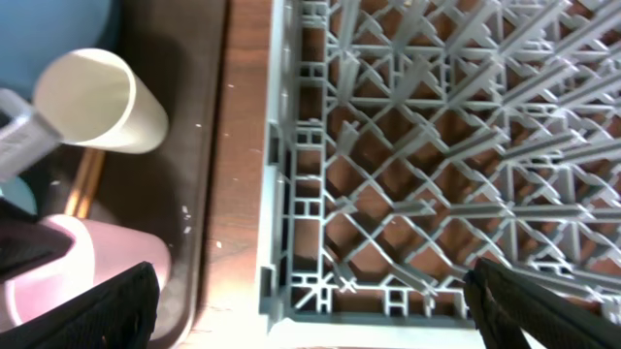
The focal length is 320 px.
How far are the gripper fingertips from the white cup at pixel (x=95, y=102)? Close to 0.276 meters.
